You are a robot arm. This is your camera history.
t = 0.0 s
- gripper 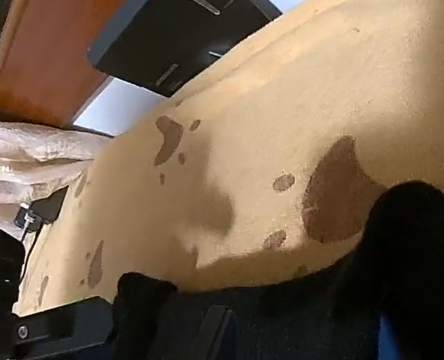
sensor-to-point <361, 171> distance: 15.0 centimetres.
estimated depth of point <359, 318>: 10.5 centimetres.
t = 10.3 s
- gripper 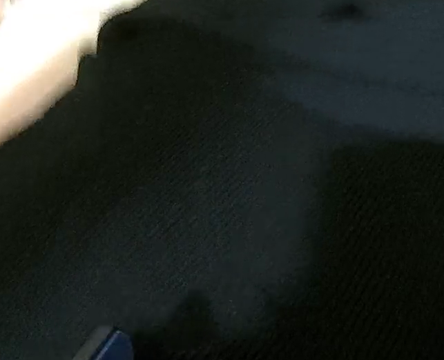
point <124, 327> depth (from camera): 14.0 centimetres.
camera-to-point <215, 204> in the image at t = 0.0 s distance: 22.7 centimetres.
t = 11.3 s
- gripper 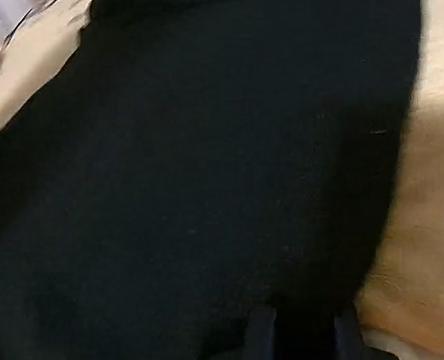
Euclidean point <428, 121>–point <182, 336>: 12.6 centimetres.
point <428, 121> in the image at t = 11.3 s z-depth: 15.9 centimetres.
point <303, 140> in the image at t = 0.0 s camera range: 18.7 centimetres.
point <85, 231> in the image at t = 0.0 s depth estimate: 41.9 centimetres.
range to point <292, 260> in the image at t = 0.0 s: 16.3 centimetres.
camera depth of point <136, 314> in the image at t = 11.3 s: 13.9 centimetres.
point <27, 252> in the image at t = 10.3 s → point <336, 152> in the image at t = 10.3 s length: 14.4 centimetres.
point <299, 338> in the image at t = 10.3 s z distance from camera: 12.4 centimetres.
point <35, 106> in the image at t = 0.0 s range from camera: 46.2 centimetres.
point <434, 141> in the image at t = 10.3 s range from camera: 17.4 centimetres.
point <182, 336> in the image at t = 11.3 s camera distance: 12.4 centimetres.
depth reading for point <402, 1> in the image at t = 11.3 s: 22.1 centimetres.
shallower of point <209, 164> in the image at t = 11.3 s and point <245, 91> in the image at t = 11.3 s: Point <209, 164> in the image at t = 11.3 s.
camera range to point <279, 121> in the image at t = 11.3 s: 18.3 centimetres.
